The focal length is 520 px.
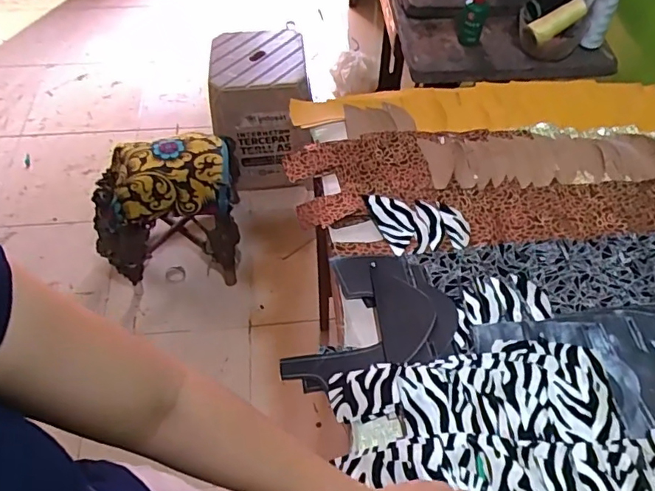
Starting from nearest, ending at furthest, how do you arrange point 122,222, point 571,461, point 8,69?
point 571,461
point 122,222
point 8,69

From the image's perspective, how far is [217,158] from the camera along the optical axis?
1.358m

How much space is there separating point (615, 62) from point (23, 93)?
216.4 cm

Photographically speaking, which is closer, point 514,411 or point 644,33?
point 514,411

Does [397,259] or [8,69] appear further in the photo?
[8,69]

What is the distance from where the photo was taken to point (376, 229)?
0.728 meters

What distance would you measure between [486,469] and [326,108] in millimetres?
596

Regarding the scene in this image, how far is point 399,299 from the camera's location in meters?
0.651

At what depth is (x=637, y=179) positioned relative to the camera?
30.28 inches

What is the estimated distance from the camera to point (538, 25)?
0.952 metres

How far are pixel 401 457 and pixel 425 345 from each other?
0.435ft

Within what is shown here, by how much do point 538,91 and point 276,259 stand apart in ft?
3.015

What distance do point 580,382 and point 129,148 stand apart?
1196mm

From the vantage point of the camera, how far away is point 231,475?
38.9 cm

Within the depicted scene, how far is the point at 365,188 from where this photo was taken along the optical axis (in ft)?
2.493

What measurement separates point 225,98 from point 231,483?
127.7cm

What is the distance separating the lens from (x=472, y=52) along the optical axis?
980 mm

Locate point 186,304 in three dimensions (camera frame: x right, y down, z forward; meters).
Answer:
(-0.417, 0.176, 1.568)

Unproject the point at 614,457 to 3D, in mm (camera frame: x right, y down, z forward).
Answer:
(294, 217, 527)

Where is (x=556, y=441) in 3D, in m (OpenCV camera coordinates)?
(0.240, 0.205, 0.541)

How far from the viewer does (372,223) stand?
2.408ft

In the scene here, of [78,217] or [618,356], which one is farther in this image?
[78,217]

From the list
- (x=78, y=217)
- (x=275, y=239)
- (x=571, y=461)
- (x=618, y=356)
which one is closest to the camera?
(x=571, y=461)
